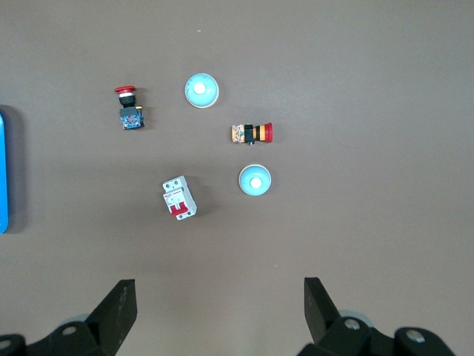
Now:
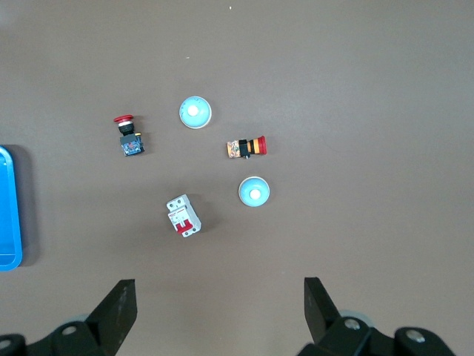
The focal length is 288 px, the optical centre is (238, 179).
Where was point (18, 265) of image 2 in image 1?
[3, 231]
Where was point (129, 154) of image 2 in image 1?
[128, 128]
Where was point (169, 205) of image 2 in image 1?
[166, 185]
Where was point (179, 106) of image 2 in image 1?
[185, 82]
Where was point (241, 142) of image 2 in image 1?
[246, 126]
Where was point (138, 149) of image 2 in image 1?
[138, 123]
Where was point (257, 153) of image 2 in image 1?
[262, 140]
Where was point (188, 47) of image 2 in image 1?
[201, 19]
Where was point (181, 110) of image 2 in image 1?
[187, 86]
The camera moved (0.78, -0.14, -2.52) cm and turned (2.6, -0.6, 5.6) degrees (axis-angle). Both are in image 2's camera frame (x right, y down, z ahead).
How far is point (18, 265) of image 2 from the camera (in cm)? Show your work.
In image 1: (3, 231)
Lens distortion: small
Corrected for the turn = (3, 231) rotated by (-2.6, 0.6, -5.6) degrees = (12, 267)
Disparity in x = 12 - 18 = -6 px, too small to triangulate
Depth by eye ≈ 62.5 cm
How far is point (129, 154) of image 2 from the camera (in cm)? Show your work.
In image 1: (128, 128)
Lens distortion: small
Corrected for the turn = (128, 128) rotated by (-2.6, 0.6, -5.6) degrees = (128, 152)
Disparity in y = 152 - 154 = -2 px, too small to triangulate
Depth by eye ≈ 56.9 cm
